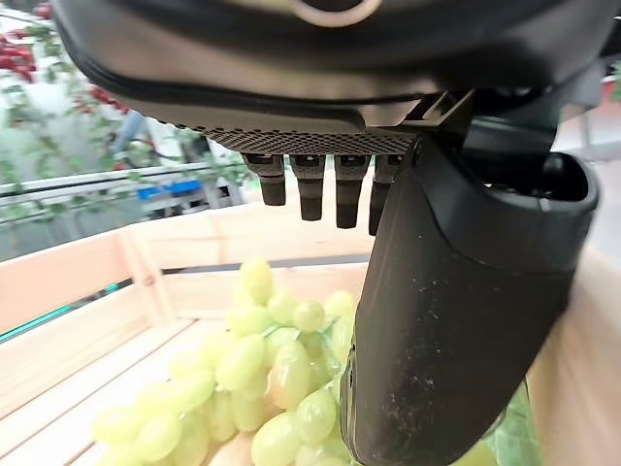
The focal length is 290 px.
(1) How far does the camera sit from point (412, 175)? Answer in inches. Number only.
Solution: 2.5
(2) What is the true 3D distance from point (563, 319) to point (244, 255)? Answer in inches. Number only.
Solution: 12.6
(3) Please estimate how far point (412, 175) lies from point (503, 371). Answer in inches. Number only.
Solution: 1.8
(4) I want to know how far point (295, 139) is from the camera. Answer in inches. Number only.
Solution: 3.2
